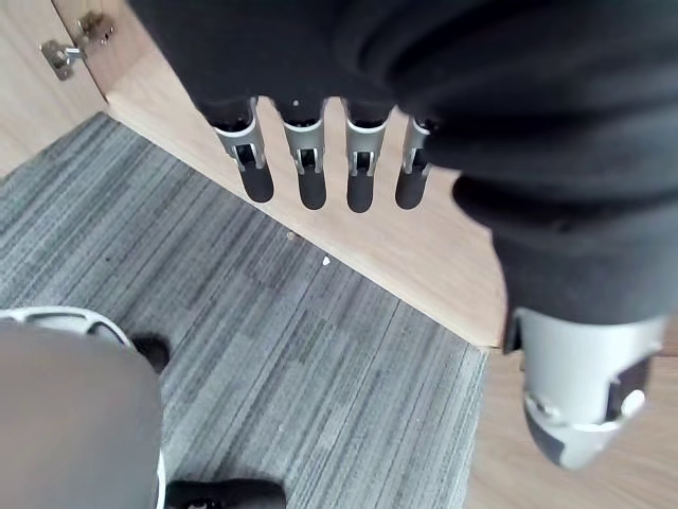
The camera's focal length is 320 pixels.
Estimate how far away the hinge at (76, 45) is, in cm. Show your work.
True size ≈ 9.5 cm
Opposite edges: (50, 64), (111, 22)
Apparent size = sqrt((111 - 50)^2 + (64 - 22)^2) = 74 px
Depth = focal length * true size / apparent size = 320 * 9.5 / 74 = 41.1 cm
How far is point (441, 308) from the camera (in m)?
0.615
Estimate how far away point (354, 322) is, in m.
0.610
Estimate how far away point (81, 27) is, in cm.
38.9
